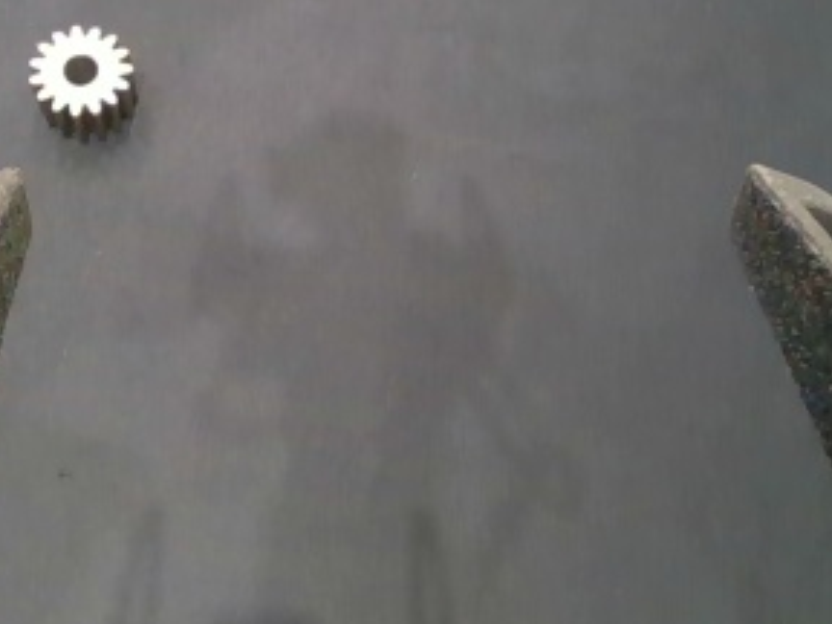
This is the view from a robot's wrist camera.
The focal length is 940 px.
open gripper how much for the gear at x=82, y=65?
Probably around 40mm.
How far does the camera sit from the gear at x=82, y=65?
About 396mm.
